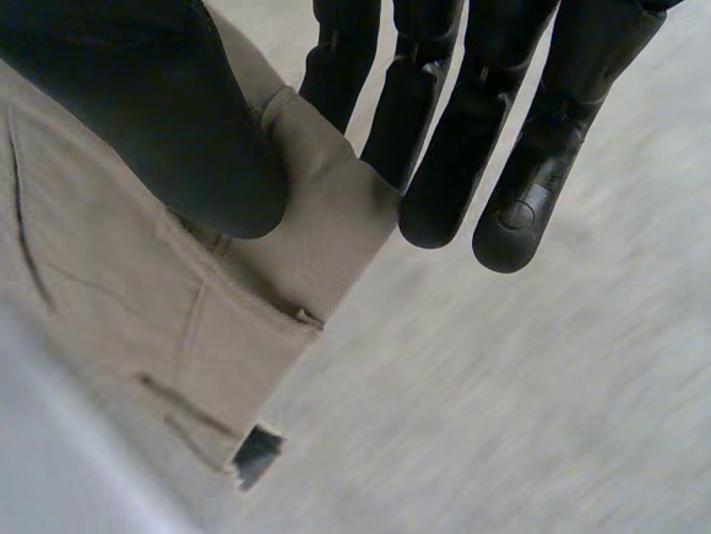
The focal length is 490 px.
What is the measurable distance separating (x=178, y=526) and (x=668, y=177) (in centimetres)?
69.6

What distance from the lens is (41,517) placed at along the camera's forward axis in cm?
41.0

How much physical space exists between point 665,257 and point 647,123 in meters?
0.17

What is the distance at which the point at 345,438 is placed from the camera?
0.56 m

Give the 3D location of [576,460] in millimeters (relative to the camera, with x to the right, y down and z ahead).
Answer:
(249, 218, 544)

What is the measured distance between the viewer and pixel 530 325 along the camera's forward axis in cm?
56.5

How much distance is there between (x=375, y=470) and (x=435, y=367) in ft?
0.45

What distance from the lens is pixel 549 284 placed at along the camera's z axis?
22.39 inches

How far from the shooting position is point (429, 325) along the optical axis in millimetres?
573

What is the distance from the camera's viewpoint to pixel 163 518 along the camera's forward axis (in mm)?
525

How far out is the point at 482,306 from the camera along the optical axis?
22.48 inches

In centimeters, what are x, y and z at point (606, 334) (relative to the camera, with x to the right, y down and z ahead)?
(29.0, 7.8, 55.7)

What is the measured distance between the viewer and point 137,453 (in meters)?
0.58

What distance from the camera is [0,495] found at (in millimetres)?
397

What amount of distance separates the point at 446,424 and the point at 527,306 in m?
0.17

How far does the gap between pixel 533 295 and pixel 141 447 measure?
50.2 centimetres

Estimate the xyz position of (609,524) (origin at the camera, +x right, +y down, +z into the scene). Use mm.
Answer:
(281, 284, 533)

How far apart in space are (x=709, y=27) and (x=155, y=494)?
2.866ft
